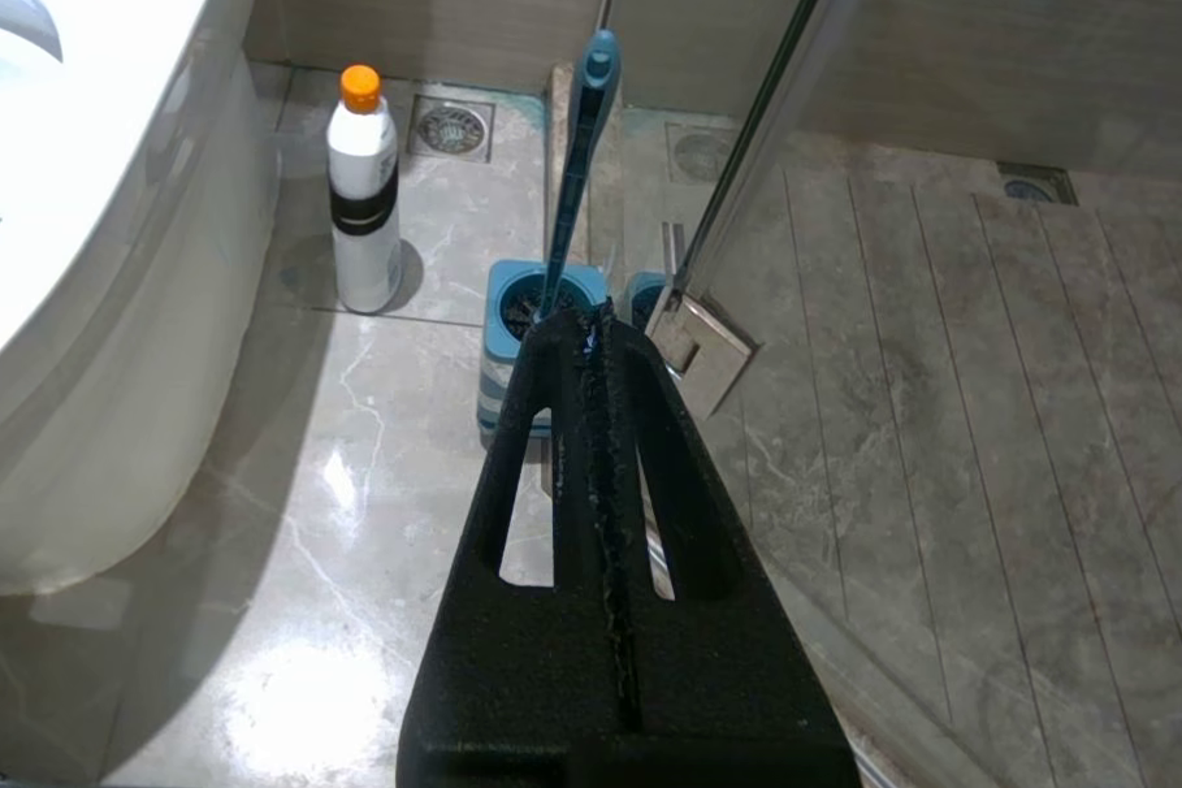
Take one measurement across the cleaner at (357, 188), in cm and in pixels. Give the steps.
Physical span ≈ 6.1 cm
Edge pixels: (330, 190), (397, 187)
Span in pixels = sqrt((397 - 330)^2 + (190 - 187)^2) = 67 px
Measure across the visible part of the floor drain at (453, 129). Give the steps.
Physical span ≈ 9.0 cm
Edge pixels: (412, 125), (487, 133)
Span in pixels = sqrt((487 - 412)^2 + (133 - 125)^2) = 75 px
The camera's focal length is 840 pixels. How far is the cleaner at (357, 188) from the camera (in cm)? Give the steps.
Distance from the camera = focal length * physical span / span in pixels = 840 * 6.1 / 67 = 76.5 cm
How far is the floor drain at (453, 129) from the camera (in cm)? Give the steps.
Distance from the camera = focal length * physical span / span in pixels = 840 * 9.0 / 75 = 100.8 cm
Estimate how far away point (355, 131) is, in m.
0.692
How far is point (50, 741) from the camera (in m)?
0.651
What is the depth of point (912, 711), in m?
0.701
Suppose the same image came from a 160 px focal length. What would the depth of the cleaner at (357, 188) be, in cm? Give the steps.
Distance from the camera = focal length * physical span / span in pixels = 160 * 6.1 / 67 = 14.6 cm
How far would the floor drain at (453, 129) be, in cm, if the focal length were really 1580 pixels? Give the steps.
Distance from the camera = focal length * physical span / span in pixels = 1580 * 9.0 / 75 = 189.6 cm
